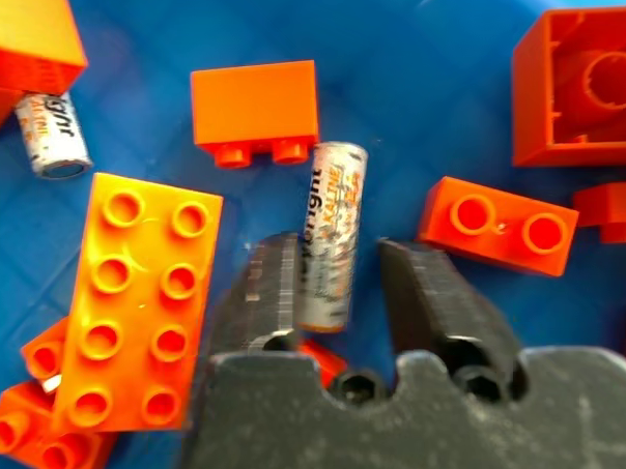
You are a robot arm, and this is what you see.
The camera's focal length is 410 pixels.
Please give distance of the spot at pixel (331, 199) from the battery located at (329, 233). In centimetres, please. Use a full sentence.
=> A string stretched from the spot at pixel (331, 199) to the battery located at (329, 233) would measure 0.9 cm.
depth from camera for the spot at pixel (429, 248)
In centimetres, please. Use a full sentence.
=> From where the picture was taken, the spot at pixel (429, 248) is about 9.8 cm away.
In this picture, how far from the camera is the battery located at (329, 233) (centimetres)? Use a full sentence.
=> The camera sees the battery located at (329, 233) at a depth of 10.7 cm.
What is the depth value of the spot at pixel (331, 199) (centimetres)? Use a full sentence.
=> Relative to the camera, the spot at pixel (331, 199) sits at a depth of 10.8 cm.
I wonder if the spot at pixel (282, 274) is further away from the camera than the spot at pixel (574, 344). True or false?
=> False
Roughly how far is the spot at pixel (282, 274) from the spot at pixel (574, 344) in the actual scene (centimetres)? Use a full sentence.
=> The direct distance between the spot at pixel (282, 274) and the spot at pixel (574, 344) works out to 8.5 cm.
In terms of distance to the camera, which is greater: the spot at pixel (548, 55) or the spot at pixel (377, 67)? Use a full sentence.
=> As for the spot at pixel (548, 55) and the spot at pixel (377, 67), the farther away is the spot at pixel (377, 67).
